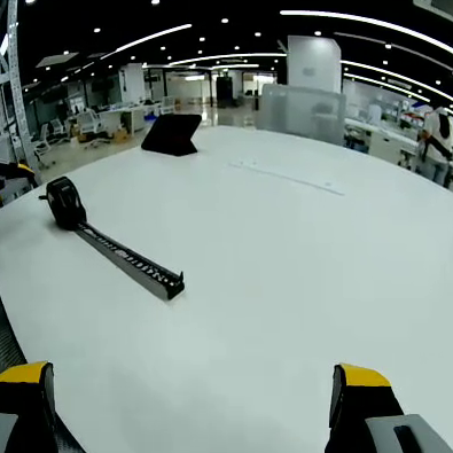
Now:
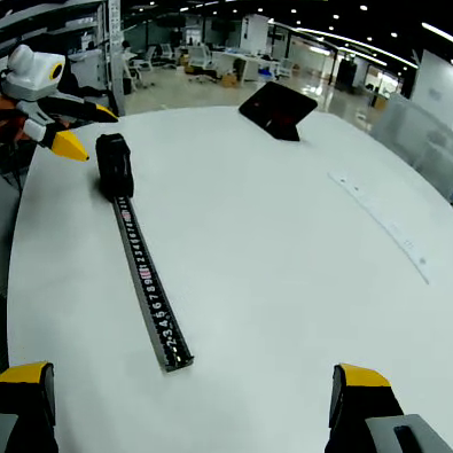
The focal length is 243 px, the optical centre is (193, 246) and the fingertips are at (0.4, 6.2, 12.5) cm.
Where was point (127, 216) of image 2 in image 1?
[90, 232]
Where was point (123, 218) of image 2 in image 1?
[87, 234]
